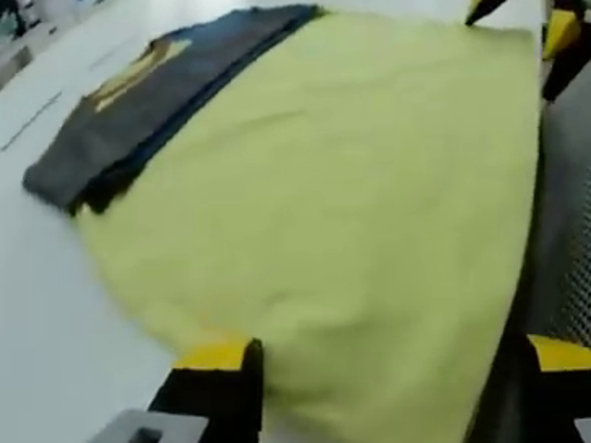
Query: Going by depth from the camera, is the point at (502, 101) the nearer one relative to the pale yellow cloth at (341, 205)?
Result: No.
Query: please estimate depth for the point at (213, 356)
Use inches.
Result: 4.1 inches.
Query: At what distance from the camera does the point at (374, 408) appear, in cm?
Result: 10.7 centimetres.
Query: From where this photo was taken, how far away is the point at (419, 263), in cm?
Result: 13.8 centimetres.
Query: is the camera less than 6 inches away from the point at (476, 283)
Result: Yes.
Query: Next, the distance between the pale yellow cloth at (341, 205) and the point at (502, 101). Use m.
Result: 0.139 metres.
